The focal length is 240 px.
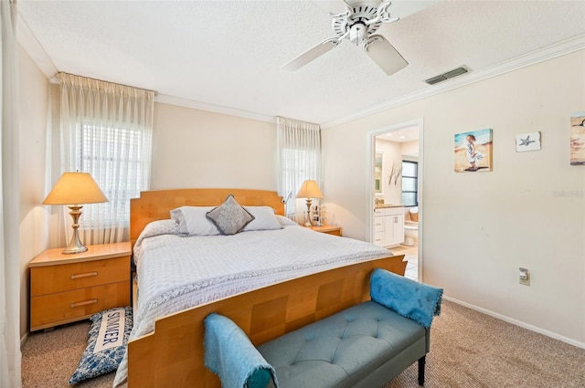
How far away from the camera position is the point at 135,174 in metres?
2.90

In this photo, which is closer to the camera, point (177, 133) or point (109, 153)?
point (109, 153)

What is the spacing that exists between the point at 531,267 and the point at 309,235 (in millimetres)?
2046

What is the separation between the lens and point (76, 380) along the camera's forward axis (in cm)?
148

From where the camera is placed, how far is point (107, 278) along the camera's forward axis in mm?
2270

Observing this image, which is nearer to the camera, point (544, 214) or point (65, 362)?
point (65, 362)

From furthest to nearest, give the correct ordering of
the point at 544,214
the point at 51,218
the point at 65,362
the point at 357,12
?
the point at 51,218
the point at 544,214
the point at 65,362
the point at 357,12

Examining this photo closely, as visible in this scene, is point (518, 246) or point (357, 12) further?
point (518, 246)

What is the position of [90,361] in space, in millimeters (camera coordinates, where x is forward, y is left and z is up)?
(1566, 1330, -1110)

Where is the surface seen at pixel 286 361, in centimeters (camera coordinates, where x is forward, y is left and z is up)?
(113, 3, -80)

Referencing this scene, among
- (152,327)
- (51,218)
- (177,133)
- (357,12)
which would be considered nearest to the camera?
(152,327)

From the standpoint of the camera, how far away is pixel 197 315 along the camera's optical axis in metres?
1.09

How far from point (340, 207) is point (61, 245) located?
12.1 ft

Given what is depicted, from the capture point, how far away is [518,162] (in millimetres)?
2227

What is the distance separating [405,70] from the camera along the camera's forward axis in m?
2.42

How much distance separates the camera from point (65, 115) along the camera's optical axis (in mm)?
2520

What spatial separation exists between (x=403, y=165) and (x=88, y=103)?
622 cm

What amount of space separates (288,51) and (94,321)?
9.58ft

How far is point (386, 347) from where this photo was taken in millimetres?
1271

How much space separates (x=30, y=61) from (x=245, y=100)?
6.67 feet

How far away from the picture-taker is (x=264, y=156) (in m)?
3.93

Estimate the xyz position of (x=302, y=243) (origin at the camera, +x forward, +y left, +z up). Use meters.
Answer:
(2.23, -0.09, -0.46)

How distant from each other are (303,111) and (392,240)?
325cm
